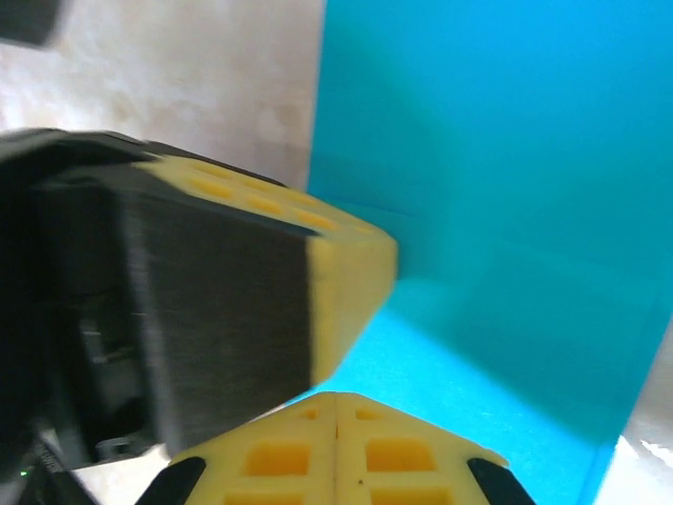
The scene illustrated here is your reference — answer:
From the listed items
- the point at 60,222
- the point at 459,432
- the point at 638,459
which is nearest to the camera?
the point at 60,222

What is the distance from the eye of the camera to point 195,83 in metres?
0.15

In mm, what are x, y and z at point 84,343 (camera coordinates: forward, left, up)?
(75, 46, -16)

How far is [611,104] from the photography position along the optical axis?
0.08 meters

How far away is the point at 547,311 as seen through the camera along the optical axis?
0.10m

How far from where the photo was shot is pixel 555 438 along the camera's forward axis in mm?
100

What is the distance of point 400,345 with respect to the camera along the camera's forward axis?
4.73 inches

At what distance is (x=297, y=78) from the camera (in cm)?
12.4

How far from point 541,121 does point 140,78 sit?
153mm

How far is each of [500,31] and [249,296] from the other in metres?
0.08

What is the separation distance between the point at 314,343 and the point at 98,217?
44 mm

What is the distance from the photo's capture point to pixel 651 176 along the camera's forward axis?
3.18 inches

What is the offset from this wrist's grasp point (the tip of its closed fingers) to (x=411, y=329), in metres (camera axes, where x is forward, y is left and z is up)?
(0.024, -0.021, 0.015)

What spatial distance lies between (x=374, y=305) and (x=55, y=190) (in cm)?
7.1

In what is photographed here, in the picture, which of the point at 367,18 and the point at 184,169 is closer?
the point at 184,169

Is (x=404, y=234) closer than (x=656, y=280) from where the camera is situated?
No

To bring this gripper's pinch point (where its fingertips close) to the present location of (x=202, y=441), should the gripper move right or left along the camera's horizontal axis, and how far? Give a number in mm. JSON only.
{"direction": "left", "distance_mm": 27}

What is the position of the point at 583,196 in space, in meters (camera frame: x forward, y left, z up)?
(0.088, -0.053, 0.013)

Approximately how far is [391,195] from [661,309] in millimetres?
66

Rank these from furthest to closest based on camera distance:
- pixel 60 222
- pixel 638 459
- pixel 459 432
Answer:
pixel 459 432, pixel 638 459, pixel 60 222

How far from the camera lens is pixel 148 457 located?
8.93 inches

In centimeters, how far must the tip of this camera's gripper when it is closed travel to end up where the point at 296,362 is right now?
2.2

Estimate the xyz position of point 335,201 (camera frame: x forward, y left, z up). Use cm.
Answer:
(12.4, 0.0, 1.7)

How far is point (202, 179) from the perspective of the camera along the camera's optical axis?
0.08 metres

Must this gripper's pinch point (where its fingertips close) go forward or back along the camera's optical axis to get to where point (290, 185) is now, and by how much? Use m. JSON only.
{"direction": "forward", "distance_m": 0.039}

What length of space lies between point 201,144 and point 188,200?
95 millimetres

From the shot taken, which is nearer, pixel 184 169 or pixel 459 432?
pixel 184 169
